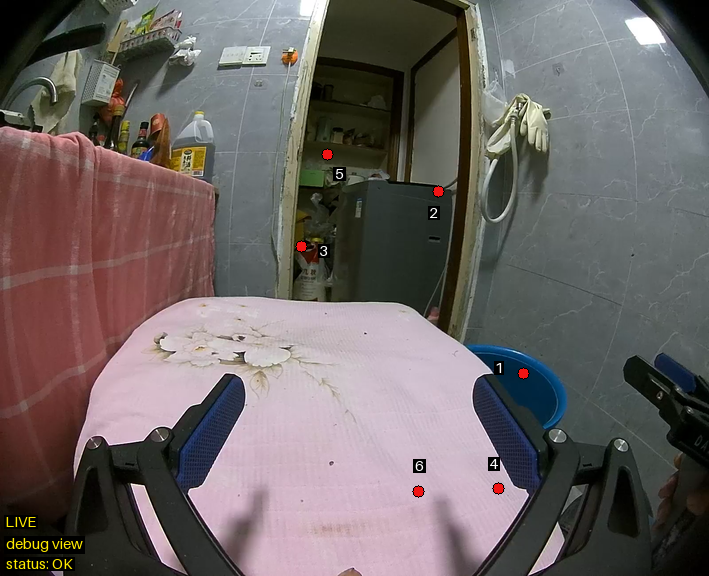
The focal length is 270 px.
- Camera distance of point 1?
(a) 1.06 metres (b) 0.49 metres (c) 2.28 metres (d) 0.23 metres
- (b)
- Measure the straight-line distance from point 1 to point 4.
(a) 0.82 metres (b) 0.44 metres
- (b)
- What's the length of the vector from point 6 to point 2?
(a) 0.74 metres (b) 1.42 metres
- (b)
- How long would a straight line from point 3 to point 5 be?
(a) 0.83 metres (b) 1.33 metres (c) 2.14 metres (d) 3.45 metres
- (a)
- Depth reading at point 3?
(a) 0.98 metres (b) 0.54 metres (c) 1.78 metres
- (c)
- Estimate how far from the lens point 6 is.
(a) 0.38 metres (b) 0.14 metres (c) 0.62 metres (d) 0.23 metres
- (b)
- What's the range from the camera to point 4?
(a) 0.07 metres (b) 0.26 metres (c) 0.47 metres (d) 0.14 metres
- (d)
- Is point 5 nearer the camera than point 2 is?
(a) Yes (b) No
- (b)
